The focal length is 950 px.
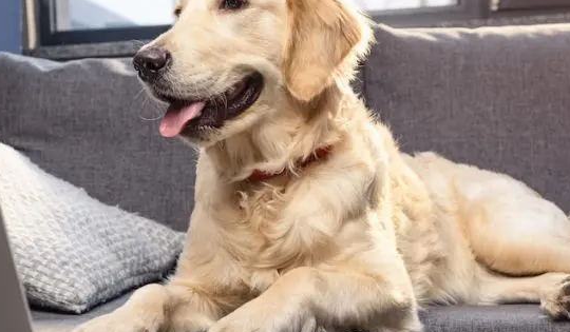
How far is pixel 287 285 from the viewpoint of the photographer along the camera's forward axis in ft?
4.69

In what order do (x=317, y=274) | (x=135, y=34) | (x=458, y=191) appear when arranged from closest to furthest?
1. (x=317, y=274)
2. (x=458, y=191)
3. (x=135, y=34)

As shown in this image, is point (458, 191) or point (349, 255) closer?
point (349, 255)

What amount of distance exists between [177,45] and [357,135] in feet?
1.20

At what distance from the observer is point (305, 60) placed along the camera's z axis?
1.67 m

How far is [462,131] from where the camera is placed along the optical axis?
2292 millimetres

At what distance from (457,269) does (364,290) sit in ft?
1.72

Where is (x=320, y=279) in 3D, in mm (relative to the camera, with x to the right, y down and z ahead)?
(54, 175, 1458)

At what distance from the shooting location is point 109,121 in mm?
2294

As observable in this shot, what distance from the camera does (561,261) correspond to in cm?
196

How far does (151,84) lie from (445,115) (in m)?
0.95

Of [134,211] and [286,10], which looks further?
[134,211]

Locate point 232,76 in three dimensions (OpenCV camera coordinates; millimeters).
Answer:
(-90, -154, 1633)

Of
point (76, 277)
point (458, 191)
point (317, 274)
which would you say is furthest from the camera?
point (458, 191)

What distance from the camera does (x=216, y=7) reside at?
1.70m

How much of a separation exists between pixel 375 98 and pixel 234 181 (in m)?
0.76

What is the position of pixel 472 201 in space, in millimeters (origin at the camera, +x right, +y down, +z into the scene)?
(403, 78, 2099)

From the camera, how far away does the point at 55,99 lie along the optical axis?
2.32 m

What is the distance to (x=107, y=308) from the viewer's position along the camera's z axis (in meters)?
1.77

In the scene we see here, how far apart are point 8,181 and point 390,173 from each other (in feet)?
2.46

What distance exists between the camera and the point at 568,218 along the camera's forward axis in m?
2.07

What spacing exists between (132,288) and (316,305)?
2.19 feet

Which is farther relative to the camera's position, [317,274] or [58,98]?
[58,98]
